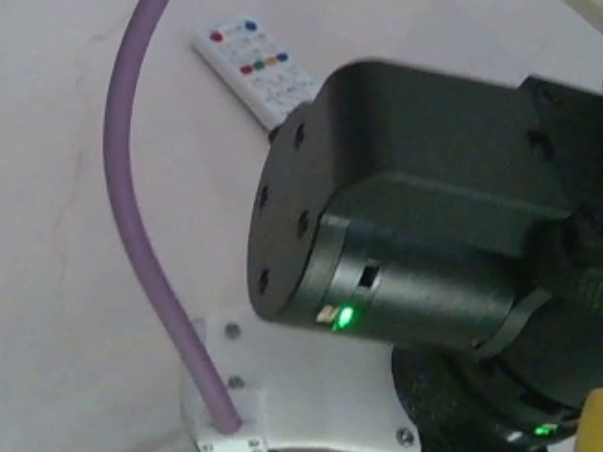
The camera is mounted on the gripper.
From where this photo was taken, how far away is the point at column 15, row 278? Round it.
Roughly 13 in
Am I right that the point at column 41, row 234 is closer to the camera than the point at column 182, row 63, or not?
Yes
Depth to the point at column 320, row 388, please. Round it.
Roughly 9 in
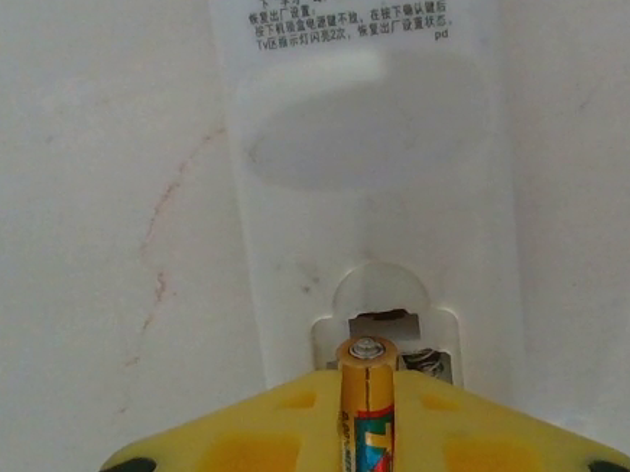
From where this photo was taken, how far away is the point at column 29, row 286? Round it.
Roughly 5 in
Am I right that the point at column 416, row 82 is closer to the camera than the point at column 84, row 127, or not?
Yes
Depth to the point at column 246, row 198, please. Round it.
Roughly 4 in
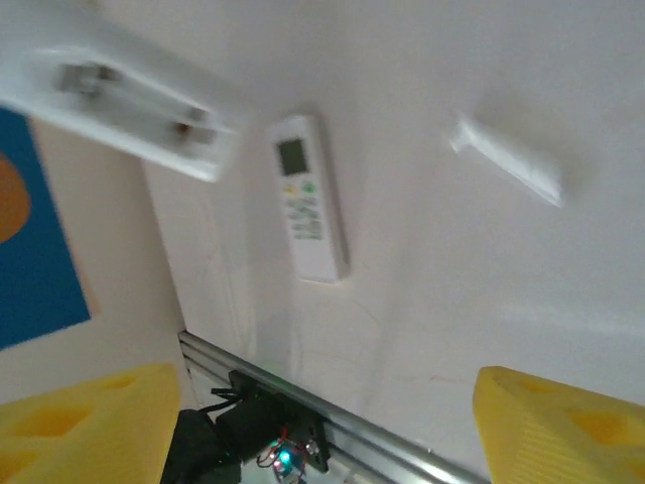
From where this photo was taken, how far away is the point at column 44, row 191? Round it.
Roughly 23 in
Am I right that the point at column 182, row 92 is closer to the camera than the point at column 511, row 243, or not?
Yes
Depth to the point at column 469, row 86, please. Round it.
Roughly 8 in
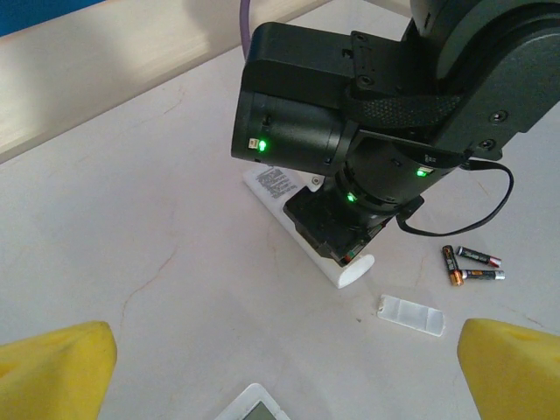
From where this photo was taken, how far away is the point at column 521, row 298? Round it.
Roughly 13 in
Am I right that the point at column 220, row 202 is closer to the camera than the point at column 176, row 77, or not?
Yes
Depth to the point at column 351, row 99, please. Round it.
Roughly 6 in
